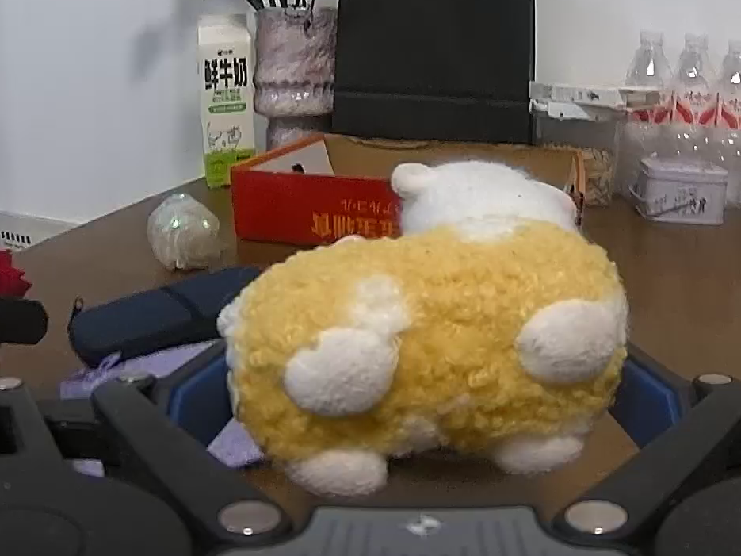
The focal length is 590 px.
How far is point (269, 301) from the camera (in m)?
0.110
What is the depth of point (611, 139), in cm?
68.6
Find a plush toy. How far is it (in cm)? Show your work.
Position in the image: (425, 331)
Edges: (226, 349), (628, 299)
Span in the image = √((628 - 226)² + (349 - 299)²) = 405 px
Physical span ≈ 8.0 cm
Distance from the camera = focal length × physical span / span in the image = 590 × 8.0 / 405 = 11.7 cm
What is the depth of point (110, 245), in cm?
53.6
